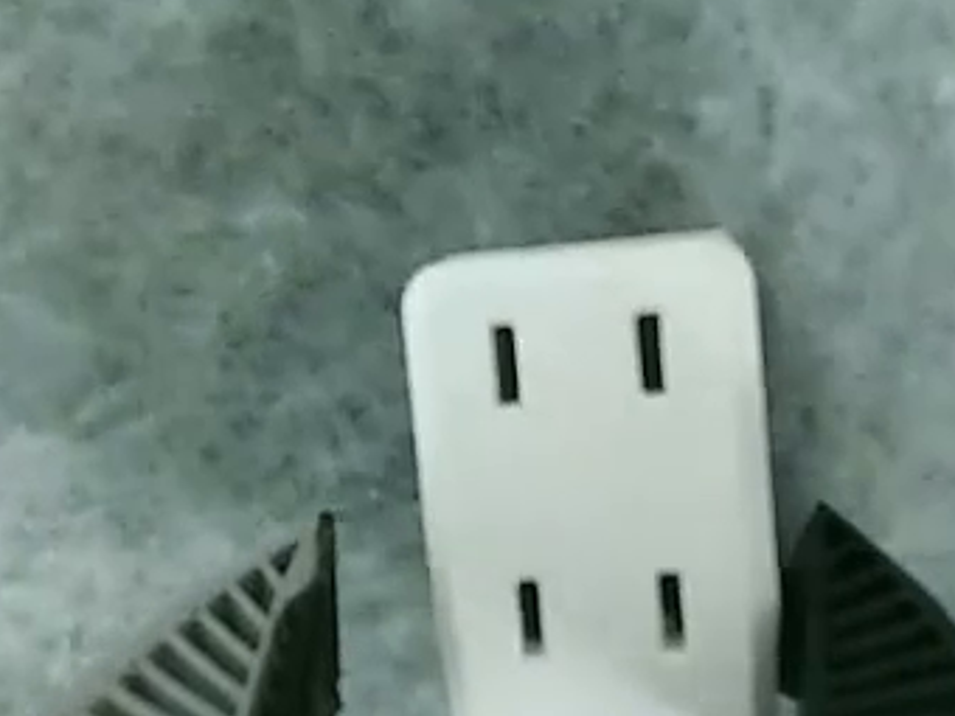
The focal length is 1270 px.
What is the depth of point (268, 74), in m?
0.108
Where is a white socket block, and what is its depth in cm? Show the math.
Pixel: (582, 377)
Endpoints: (431, 568), (772, 536)
Apparent size = sqrt((772 - 431)**2 + (568 - 536)**2) = 342 px
Actual size ~ 2.7 cm
Depth = focal length * actual size / apparent size = 1270 * 2.7 / 342 = 10.0 cm
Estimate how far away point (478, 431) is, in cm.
10.1
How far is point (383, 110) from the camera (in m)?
0.108
